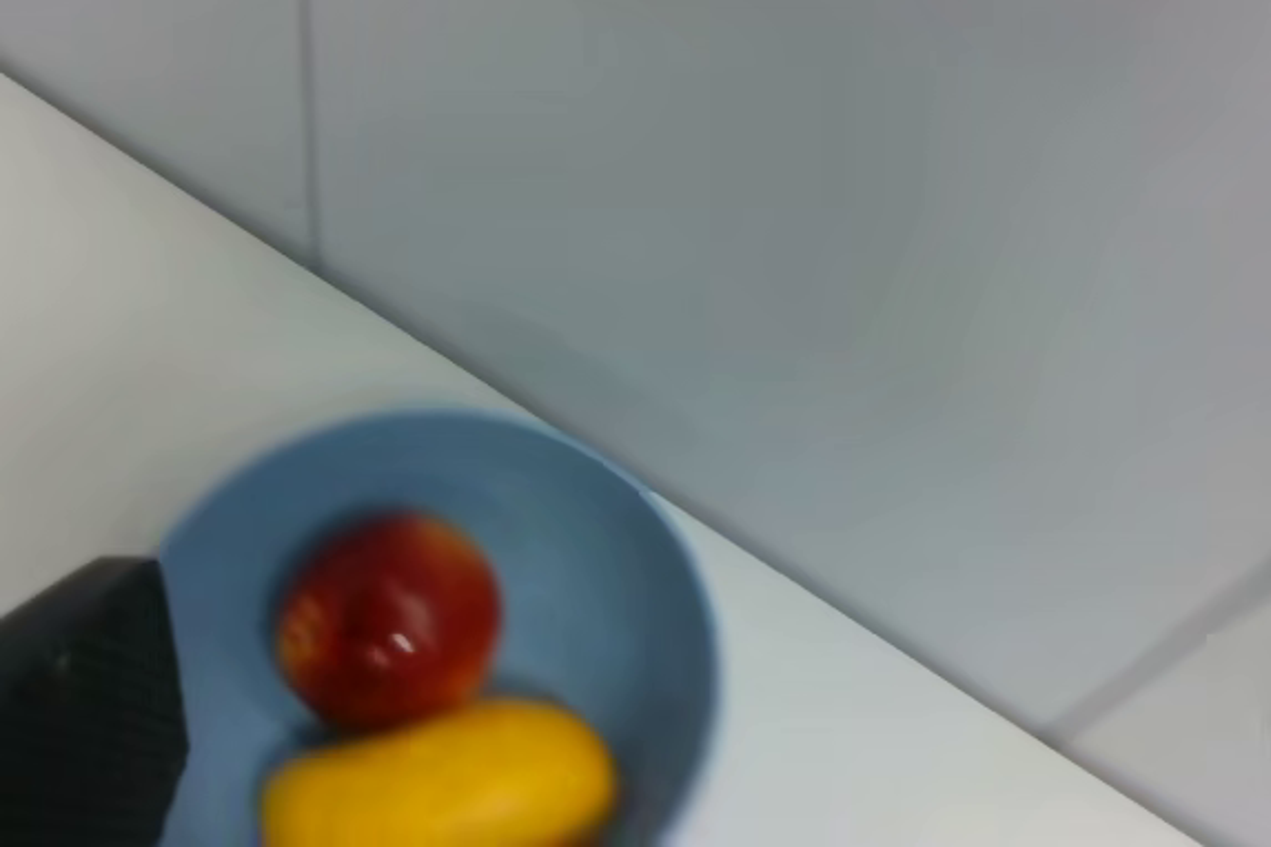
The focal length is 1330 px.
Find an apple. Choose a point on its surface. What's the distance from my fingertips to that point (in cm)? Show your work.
Where the fingertips would meet: pixel (756, 665), depth: about 12.0 cm
Apple: pixel (391, 615), depth: about 44.2 cm
Ahead = object depth - fingertip depth = 44.2 - 12.0 = 32.2 cm
Right of the fingertips: about -10.8 cm
Down from the fingertips: about 6.6 cm
Straight-line distance = sqrt(ahead^2 + right^2 + down^2) = sqrt(32.2^2 + (-10.8)^2 + 6.6^2) = 34.6 cm
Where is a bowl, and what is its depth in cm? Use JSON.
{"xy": [608, 635], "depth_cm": 49.2}
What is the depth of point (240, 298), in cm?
61.4
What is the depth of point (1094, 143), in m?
0.331
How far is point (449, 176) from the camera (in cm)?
49.7
